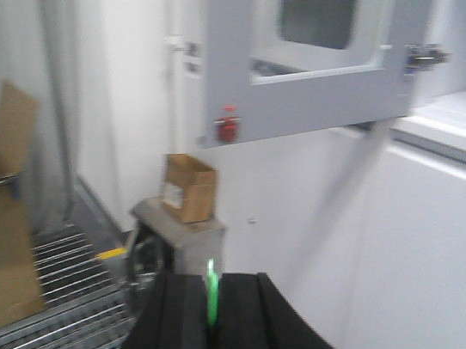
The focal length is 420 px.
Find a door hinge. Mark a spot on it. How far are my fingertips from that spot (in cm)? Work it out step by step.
Where the fingertips would meet: at (211, 298), depth ~ 12.0 cm
Door hinge: at (424, 56), depth ~ 76.1 cm
Ahead = object depth - fingertip depth = 76.1 - 12.0 = 64.1 cm
Right of the fingertips ~ 37.9 cm
Down from the fingertips ~ -27.4 cm
Total distance = sqrt(ahead**2 + right**2 + down**2) = sqrt(64.1**2 + 37.9**2 + (-27.4)**2) = 79.3 cm
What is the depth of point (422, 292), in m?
0.84
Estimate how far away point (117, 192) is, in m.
1.84
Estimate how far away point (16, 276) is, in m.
1.24
